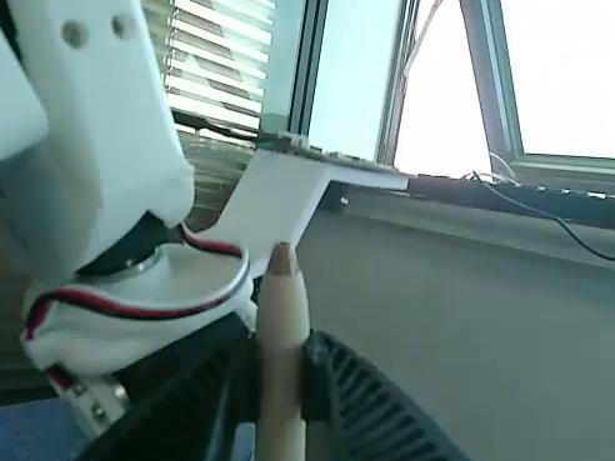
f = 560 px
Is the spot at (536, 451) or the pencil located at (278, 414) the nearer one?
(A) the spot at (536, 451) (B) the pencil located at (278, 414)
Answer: B
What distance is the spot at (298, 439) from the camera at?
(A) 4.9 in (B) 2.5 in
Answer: A
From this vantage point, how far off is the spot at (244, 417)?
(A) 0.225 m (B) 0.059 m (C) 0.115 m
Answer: C
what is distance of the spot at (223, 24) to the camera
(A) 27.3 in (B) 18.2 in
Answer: A
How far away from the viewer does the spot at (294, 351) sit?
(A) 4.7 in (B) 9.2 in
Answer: A
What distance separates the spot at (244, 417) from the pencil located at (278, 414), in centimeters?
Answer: 0.9 cm
